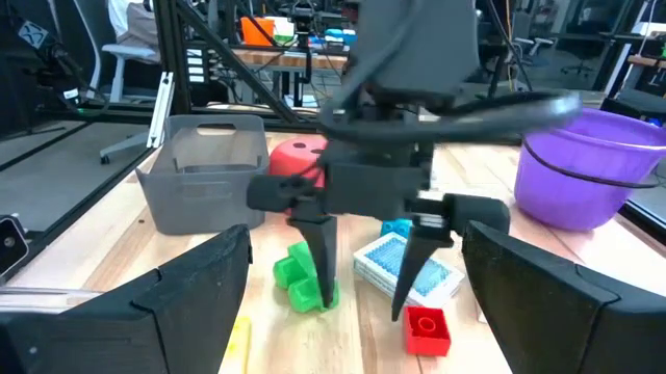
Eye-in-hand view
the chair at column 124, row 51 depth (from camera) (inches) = 71
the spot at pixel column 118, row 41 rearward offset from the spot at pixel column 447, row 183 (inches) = 53
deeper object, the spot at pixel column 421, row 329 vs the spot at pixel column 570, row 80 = spot at pixel column 570, row 80
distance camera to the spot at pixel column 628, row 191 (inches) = 15
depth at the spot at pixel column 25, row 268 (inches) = 13
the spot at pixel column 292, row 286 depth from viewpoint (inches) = 12
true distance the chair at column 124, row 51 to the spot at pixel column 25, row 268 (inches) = 73
